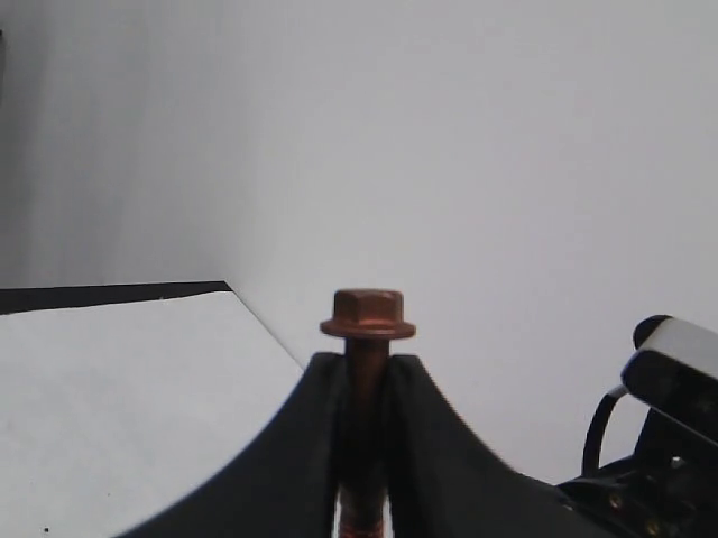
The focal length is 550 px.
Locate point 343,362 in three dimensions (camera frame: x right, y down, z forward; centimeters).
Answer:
(-0.3, 2.3, 11.0)

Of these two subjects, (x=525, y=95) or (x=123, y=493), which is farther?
(x=525, y=95)

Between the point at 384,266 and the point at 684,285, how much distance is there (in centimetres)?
37.0

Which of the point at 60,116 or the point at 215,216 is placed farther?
the point at 60,116

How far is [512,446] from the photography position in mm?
725

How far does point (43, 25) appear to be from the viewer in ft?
3.595

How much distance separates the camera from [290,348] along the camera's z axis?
2.856 feet

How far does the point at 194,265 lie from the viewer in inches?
37.53

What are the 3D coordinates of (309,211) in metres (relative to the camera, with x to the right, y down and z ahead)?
(-0.078, -0.052, 0.847)

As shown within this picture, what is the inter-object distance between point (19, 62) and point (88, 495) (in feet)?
3.278

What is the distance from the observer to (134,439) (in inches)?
21.36

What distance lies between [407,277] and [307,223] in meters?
0.181

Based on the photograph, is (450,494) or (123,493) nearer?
(450,494)

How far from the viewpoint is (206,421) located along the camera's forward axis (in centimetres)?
62.9

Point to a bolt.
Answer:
(367, 315)

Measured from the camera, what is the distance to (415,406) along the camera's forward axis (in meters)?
0.092

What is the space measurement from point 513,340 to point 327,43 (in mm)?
496

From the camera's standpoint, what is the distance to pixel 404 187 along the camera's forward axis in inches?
30.46
